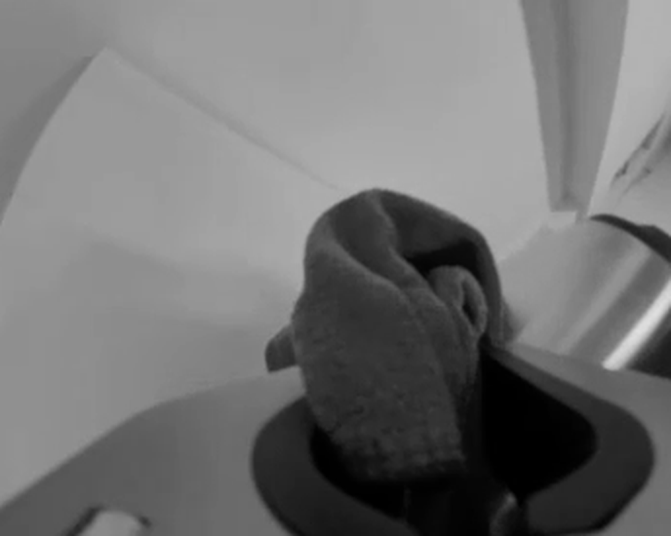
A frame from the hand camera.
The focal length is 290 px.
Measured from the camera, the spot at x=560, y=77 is 18 inches away.
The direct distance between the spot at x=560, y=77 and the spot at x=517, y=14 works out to 10 inches.
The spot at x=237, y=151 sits 16 inches from the camera.
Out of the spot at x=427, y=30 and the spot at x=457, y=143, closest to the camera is the spot at x=427, y=30.
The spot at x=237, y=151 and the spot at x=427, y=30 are 13 inches apart.
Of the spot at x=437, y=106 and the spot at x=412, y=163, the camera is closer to the spot at x=437, y=106.
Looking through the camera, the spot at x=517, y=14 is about 13 inches away.
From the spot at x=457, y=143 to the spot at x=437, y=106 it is 5 inches.
